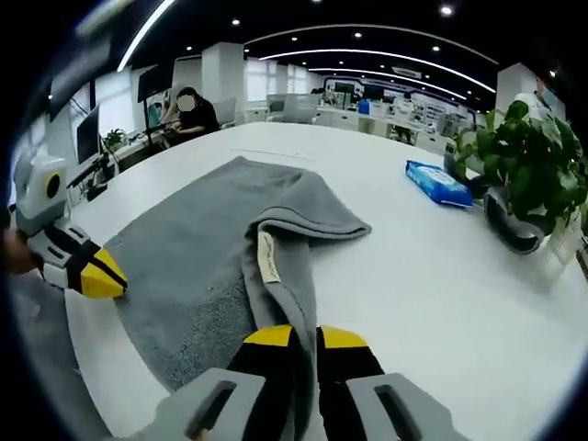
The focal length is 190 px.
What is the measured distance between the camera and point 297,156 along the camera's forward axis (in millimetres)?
459

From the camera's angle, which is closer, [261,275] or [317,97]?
[261,275]

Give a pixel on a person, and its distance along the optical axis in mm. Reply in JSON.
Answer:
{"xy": [188, 110], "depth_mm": 1483}

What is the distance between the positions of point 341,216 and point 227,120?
240.9 centimetres

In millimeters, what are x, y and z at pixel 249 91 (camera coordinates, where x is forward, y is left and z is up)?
(3819, 1372, 3727)

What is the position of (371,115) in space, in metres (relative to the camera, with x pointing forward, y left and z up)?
(2.423, -1.051, 1.861)

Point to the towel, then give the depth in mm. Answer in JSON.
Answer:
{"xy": [194, 248], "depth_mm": 192}

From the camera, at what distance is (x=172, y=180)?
0.37 m

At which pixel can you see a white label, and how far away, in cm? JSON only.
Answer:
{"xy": [267, 257], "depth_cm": 14.9}

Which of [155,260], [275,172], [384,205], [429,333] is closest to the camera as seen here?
[429,333]

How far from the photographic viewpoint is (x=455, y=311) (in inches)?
5.46

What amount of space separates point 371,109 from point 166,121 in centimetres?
274.8

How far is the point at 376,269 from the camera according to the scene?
18.5 centimetres

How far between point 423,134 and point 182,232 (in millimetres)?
2652

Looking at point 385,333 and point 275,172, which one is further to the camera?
point 275,172

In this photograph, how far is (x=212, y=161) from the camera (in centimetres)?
45.1

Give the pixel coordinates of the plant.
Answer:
[524, 175]

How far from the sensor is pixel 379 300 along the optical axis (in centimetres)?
15.6

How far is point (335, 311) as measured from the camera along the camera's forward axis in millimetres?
150

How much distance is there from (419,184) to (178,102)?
2265mm

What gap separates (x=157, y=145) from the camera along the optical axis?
1.47 m
